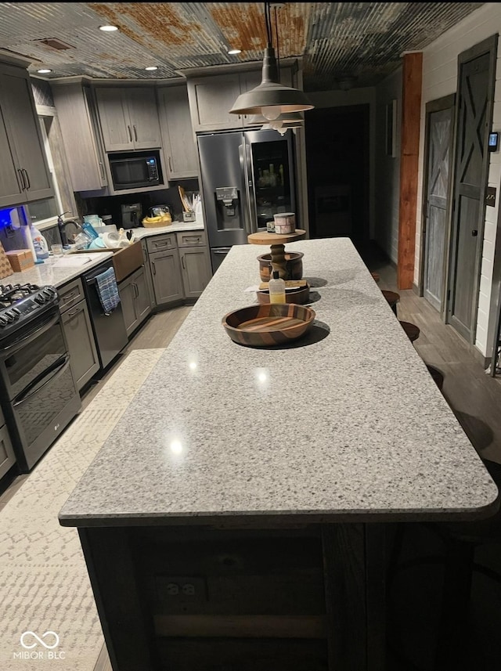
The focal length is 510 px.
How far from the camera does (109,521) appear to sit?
1095 mm

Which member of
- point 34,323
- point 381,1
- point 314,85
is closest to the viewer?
point 381,1

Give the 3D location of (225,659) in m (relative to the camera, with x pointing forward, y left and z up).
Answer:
(1.29, 0.06, -0.82)

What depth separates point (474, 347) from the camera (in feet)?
12.6

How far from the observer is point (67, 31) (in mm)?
3084

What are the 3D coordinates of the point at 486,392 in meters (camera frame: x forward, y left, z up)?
(3.27, -1.53, -0.37)

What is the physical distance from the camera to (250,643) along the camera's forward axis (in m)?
1.28

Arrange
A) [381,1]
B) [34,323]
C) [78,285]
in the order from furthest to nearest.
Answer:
1. [78,285]
2. [34,323]
3. [381,1]

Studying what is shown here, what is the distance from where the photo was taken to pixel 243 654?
1.28m

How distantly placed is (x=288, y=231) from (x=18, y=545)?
195 cm

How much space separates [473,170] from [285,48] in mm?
1856

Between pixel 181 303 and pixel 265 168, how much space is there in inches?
70.6

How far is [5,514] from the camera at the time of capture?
8.42ft

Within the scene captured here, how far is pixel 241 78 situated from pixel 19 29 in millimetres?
2387

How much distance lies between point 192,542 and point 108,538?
8.3 inches

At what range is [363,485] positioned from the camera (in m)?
1.10

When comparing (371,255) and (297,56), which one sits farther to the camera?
(371,255)

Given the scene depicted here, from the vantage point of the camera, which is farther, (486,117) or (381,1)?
(486,117)

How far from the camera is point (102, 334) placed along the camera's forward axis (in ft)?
13.3

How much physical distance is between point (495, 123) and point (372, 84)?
450 cm

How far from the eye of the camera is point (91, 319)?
386 centimetres

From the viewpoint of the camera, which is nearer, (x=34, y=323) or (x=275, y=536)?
(x=275, y=536)

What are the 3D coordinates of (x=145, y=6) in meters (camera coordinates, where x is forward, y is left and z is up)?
(2.51, 0.52, 1.63)
